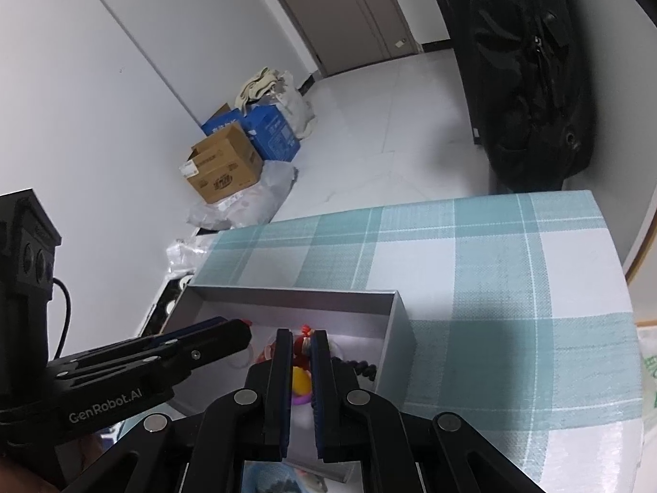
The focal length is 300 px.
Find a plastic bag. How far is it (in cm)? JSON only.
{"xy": [253, 205], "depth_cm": 107.0}
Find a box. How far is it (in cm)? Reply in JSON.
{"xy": [224, 164], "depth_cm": 105.2}
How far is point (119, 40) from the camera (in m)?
0.800
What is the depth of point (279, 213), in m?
1.143
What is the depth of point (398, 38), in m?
1.664
